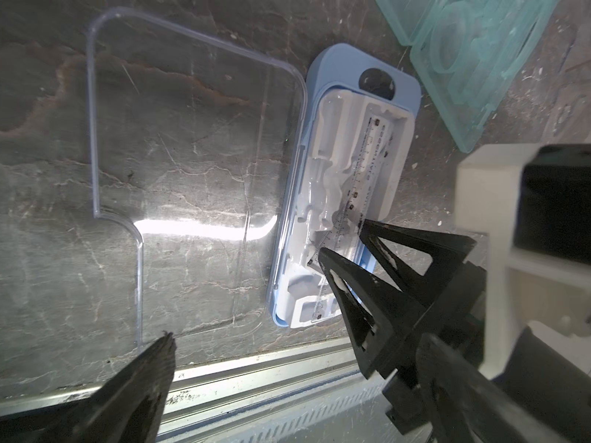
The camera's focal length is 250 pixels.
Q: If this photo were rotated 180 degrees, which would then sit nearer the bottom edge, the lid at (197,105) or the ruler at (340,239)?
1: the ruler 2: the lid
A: 2
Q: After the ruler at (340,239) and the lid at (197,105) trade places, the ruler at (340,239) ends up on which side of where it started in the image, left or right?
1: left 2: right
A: 1
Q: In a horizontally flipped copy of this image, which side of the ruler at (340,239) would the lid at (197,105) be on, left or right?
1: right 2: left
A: 1
